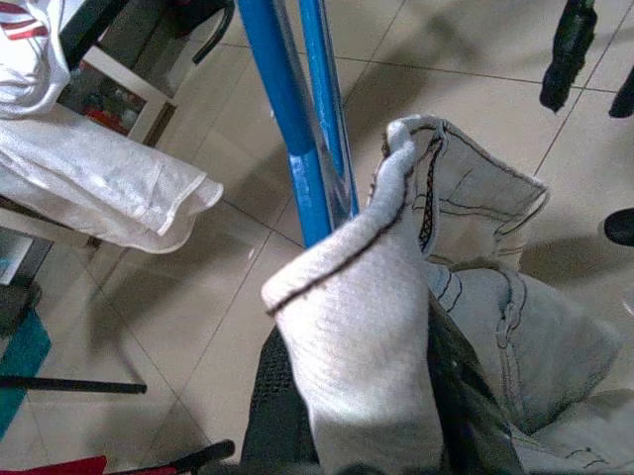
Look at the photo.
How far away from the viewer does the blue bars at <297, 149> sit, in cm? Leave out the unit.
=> 5.9
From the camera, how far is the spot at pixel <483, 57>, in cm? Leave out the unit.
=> 93.5
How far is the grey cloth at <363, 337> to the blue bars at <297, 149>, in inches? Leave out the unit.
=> 1.1
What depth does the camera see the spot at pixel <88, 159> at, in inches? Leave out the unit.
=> 18.2
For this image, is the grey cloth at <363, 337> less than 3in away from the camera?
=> Yes.
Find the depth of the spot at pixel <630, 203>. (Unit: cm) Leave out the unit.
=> 70.8
